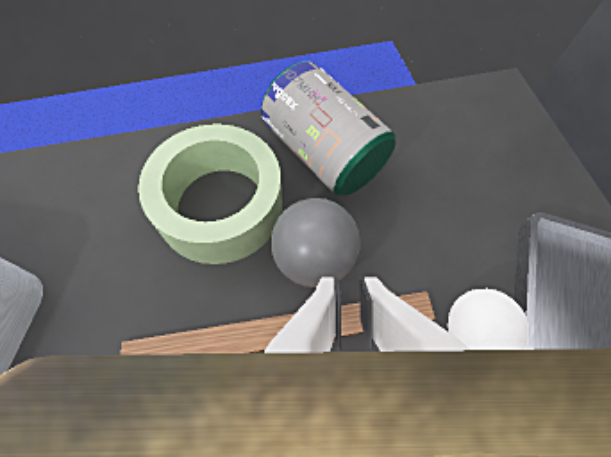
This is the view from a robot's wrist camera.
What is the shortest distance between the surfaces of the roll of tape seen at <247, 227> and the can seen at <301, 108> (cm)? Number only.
2.1
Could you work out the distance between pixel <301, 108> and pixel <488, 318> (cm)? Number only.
21.7
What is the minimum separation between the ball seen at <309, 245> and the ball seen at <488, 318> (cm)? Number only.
8.2
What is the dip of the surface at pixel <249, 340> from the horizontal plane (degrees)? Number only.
1
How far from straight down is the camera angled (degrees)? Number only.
24
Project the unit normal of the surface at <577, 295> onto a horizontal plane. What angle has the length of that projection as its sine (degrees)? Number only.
0
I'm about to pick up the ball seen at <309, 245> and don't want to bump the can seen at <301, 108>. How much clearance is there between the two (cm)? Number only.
1.6
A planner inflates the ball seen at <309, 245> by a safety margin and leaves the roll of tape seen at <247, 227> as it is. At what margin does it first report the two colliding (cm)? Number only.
0.7
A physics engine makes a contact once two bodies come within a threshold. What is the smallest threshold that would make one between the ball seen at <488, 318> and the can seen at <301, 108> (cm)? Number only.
12.7
